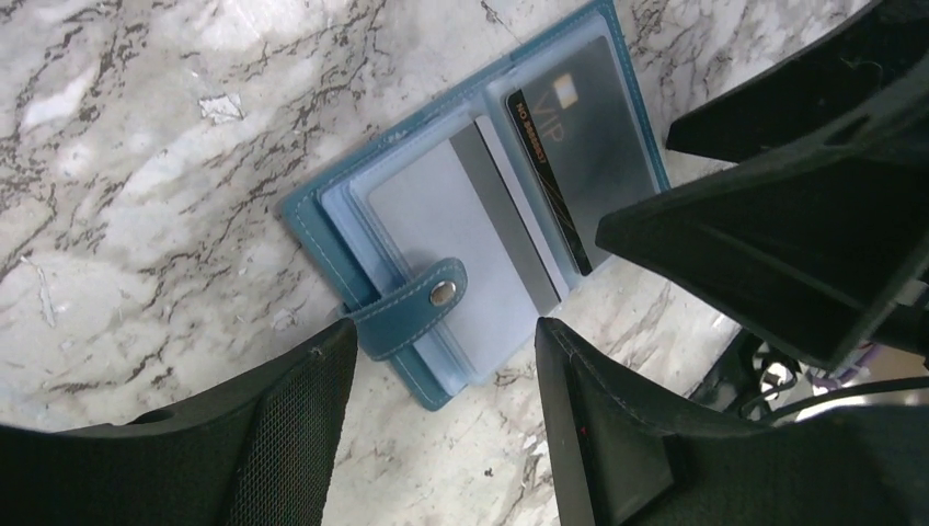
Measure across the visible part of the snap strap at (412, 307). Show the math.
Physical size ≈ 1.8 cm
Opposite edges: (401, 286), (426, 332)
Size in the image = √((426 − 401)² + (332 − 286)²) = 52 px
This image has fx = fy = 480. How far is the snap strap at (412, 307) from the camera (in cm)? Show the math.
Distance = focal length × physical size / size in the image = 480 × 1.8 / 52 = 16.6 cm
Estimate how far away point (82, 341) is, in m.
0.133
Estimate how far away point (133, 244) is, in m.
0.134
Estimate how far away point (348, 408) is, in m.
0.179
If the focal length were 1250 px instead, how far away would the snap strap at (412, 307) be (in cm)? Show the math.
Distance = focal length × physical size / size in the image = 1250 × 1.8 / 52 = 43.3 cm
